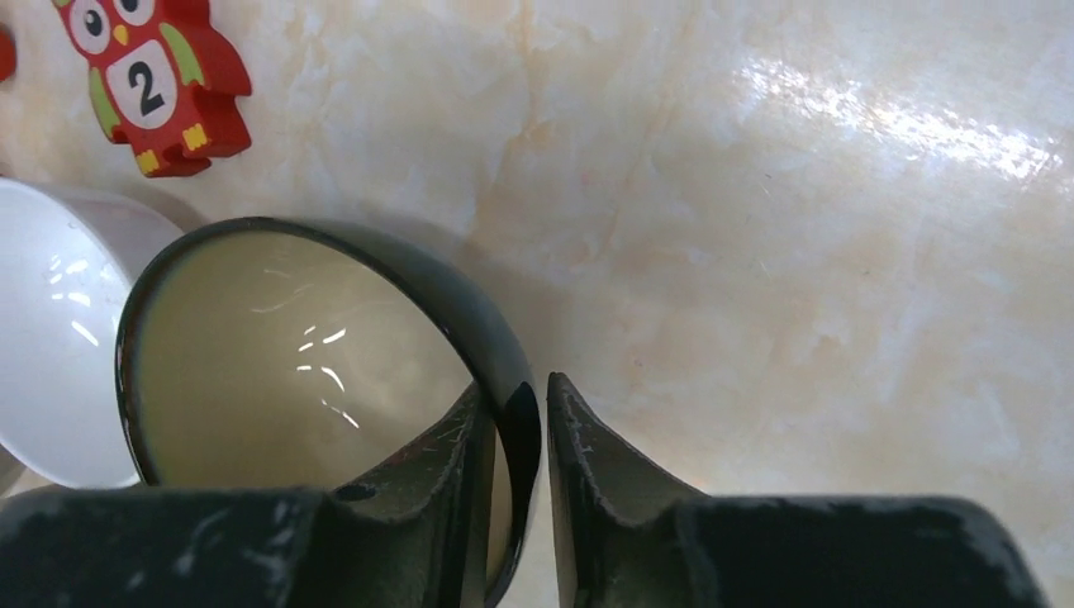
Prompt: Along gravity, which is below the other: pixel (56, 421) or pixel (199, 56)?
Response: Pixel (199, 56).

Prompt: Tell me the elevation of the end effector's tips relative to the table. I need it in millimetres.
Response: 36 mm.

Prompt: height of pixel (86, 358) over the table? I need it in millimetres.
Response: 23 mm.

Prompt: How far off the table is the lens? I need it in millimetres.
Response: 166 mm.

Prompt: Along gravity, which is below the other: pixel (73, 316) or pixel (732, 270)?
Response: Pixel (732, 270).

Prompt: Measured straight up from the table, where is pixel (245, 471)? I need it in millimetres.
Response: 48 mm.

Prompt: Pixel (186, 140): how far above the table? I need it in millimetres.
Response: 18 mm.

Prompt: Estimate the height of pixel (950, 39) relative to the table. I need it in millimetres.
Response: 0 mm.

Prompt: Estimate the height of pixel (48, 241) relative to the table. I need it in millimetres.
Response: 28 mm.

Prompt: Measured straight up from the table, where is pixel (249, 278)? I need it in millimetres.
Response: 43 mm.

